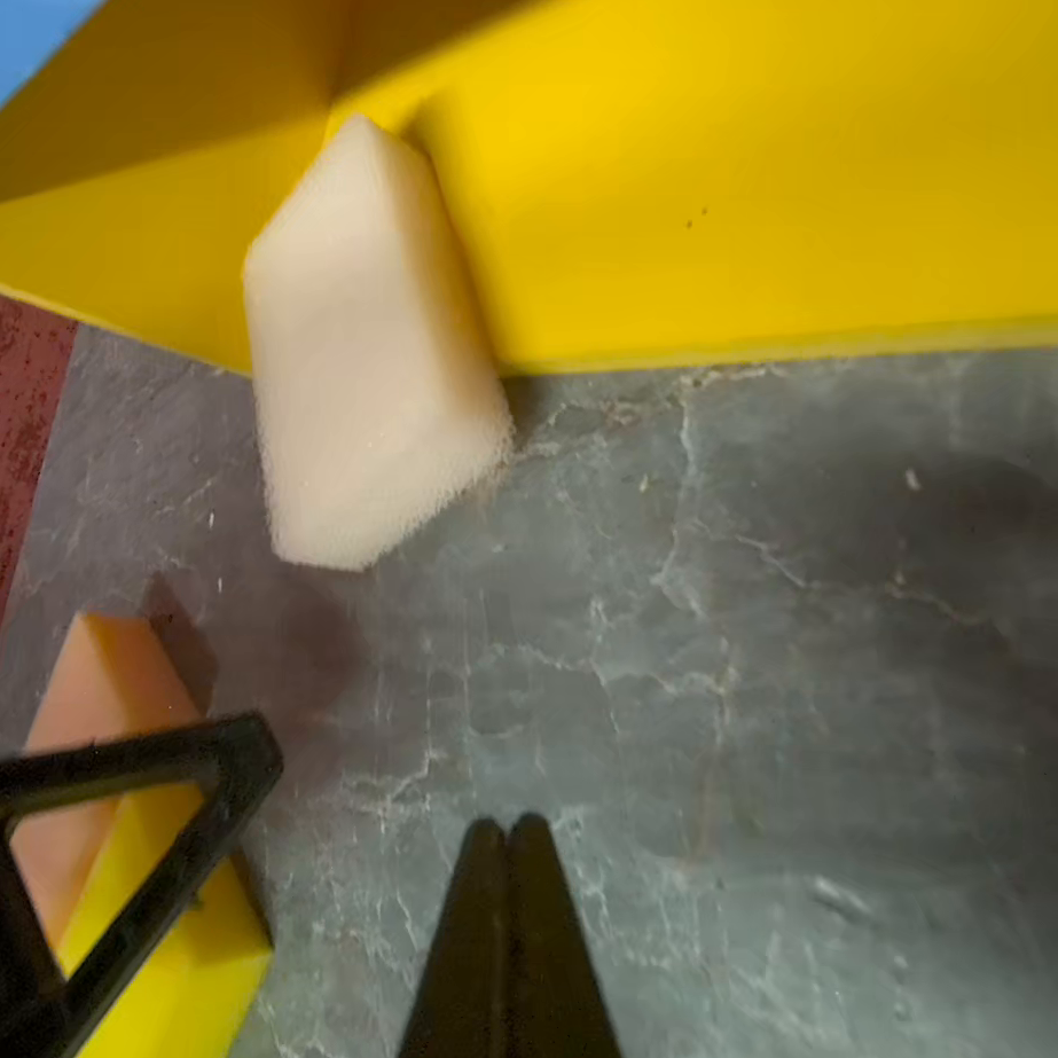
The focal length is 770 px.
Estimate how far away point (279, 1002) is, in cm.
22.2
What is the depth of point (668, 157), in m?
0.183
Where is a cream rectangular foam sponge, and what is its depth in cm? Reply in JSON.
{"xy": [383, 410], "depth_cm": 19.3}
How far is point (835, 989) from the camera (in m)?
0.130
